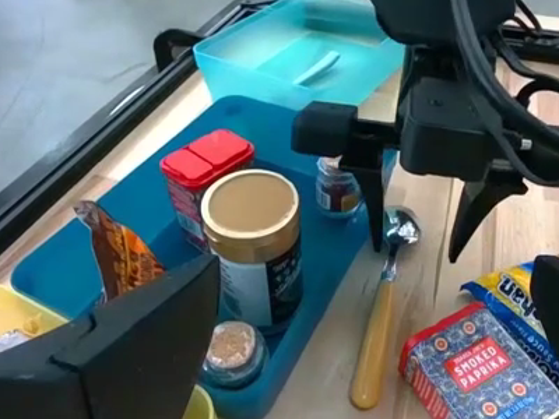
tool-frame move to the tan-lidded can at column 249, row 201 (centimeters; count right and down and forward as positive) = -6.6, 4.3, 16.2
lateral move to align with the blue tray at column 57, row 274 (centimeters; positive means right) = -21.2
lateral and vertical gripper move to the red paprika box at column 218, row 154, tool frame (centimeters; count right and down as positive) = -10.5, 3.5
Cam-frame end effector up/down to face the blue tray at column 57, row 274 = down
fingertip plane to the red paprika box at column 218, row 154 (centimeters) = 24.4
